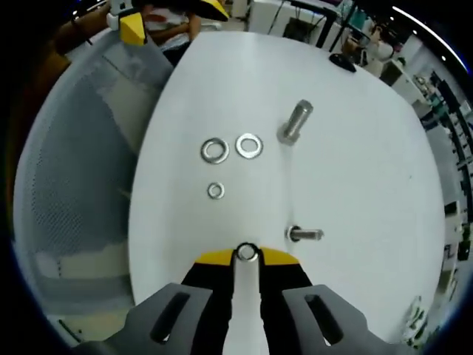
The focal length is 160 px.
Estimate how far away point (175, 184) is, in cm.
17.7
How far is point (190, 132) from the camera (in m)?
0.20
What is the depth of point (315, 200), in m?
0.18
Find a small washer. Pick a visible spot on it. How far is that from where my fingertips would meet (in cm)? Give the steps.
Where the fingertips would meet: pixel (246, 252), depth ≈ 12.5 cm
Small washer: pixel (245, 137), depth ≈ 20.3 cm
Forward = object depth − fingertip depth = 20.3 − 12.5 = 7.8 cm
Right of the fingertips ≈ 0.1 cm
Down from the fingertips ≈ -11.9 cm
Total distance = √(forward² + right² + down²) = √(7.8² + 0.1² + (-11.9)²) = 14.2 cm
